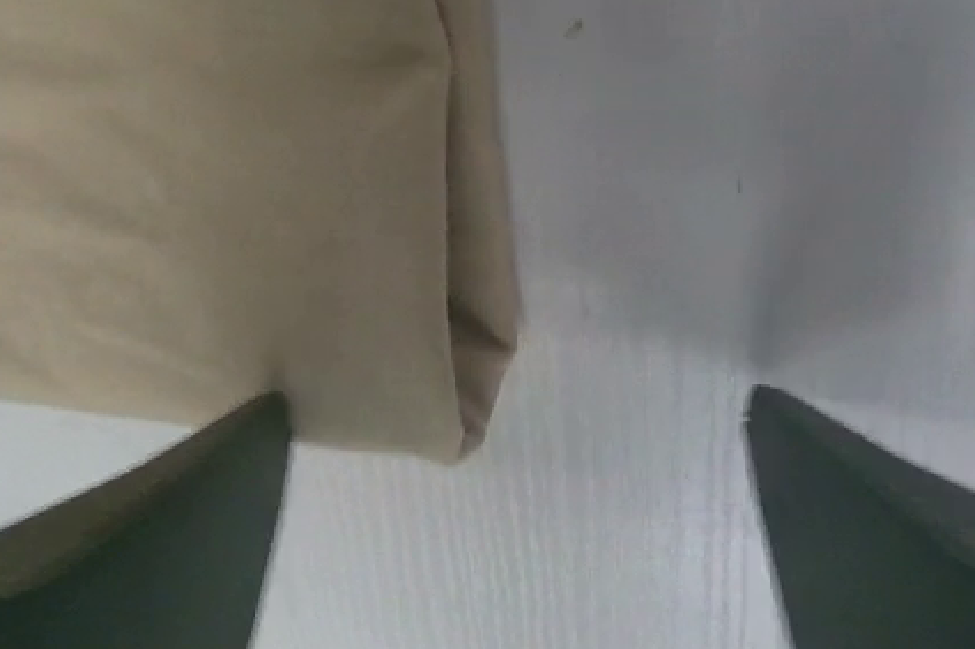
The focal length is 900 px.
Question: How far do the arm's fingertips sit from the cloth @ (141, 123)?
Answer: Something like 3.6 inches.

